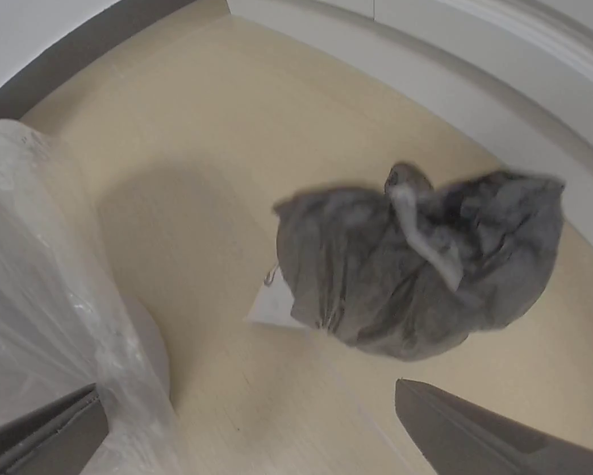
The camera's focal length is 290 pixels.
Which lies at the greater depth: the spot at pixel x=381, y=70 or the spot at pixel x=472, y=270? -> spot at pixel x=381, y=70
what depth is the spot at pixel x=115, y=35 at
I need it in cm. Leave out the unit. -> 53.7
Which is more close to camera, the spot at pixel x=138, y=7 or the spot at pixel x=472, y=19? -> spot at pixel x=472, y=19
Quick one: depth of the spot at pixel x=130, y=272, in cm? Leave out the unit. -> 26.9
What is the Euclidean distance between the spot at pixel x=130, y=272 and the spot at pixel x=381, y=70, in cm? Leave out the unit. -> 37.0
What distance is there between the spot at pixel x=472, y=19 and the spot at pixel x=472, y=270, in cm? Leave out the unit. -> 21.4
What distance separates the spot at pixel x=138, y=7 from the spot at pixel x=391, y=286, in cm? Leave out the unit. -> 80.8
